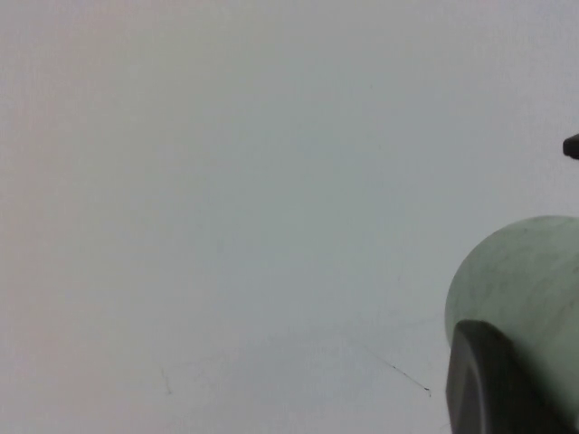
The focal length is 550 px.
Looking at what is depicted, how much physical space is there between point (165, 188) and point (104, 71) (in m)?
0.102

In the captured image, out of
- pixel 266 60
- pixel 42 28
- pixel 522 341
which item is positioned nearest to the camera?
pixel 522 341

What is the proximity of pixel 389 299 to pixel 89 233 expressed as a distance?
0.297m

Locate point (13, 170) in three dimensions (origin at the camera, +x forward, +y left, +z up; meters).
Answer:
(0.413, 0.207, 0.039)

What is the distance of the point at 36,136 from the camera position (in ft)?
1.373

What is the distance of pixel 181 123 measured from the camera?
1.510 feet

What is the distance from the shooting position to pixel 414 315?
0.576 meters

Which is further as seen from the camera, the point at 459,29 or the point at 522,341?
the point at 459,29

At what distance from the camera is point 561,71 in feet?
1.863

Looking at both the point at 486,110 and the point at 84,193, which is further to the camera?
the point at 486,110

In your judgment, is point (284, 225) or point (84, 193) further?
point (284, 225)

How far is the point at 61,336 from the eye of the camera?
1.405ft

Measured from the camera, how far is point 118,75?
0.438 m

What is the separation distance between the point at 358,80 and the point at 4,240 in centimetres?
32.6

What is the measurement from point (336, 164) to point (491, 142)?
0.556 feet

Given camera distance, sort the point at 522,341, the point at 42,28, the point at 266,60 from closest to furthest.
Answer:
the point at 522,341 → the point at 42,28 → the point at 266,60

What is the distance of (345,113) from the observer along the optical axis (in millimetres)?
510

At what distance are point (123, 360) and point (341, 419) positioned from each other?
221 millimetres

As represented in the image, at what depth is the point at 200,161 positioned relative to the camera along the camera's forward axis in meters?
0.470

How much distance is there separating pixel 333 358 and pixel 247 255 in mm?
138

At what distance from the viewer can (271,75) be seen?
0.483 meters

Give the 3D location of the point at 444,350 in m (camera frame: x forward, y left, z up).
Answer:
(0.593, -0.164, -0.137)

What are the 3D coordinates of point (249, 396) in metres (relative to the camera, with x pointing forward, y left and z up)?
(0.498, 0.038, -0.157)
